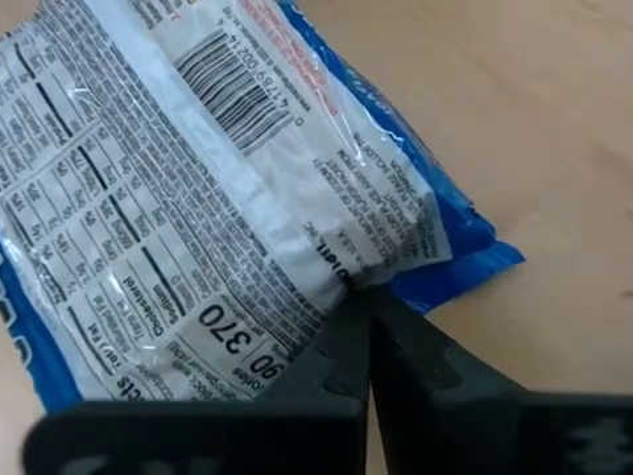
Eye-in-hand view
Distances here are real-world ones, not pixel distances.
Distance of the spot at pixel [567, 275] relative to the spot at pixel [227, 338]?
7.5 cm

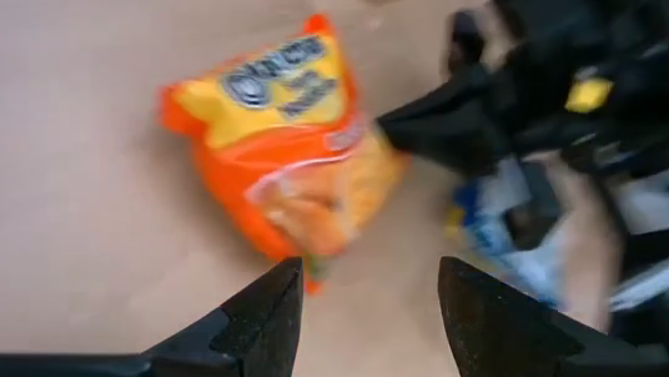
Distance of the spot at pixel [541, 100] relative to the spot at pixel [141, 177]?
22.6 cm

